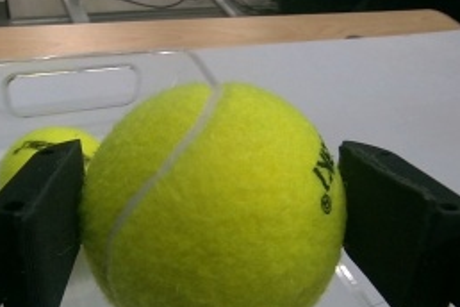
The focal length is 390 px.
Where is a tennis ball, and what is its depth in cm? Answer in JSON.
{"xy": [213, 200], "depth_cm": 8.1}
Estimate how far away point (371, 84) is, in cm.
42.4
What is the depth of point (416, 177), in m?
0.085
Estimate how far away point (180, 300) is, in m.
0.085
